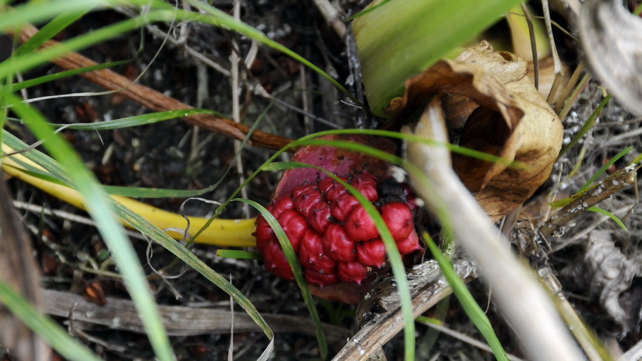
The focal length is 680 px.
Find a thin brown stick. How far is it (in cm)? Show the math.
Position in the image: (588, 201)
Edge pixels: (541, 233), (635, 168)
Size in pixels = √((635 - 541)² + (233 - 168)²) = 114 px
True size ≈ 2.7 cm
Distance from the camera = focal length × true size / size in pixels = 680 × 2.7 / 114 = 16.1 cm
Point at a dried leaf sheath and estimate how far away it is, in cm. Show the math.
Position in the image: (490, 123)
Edge pixels: (447, 61), (535, 188)
Size in pixels = √((535 - 447)² + (188 - 61)²) = 155 px
True size ≈ 3.3 cm
Distance from the camera = focal length × true size / size in pixels = 680 × 3.3 / 155 = 14.5 cm
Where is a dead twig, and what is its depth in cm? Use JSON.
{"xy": [377, 337], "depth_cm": 15.7}
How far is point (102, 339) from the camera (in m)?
0.18
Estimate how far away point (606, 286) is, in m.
0.18
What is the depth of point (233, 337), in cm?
19.0
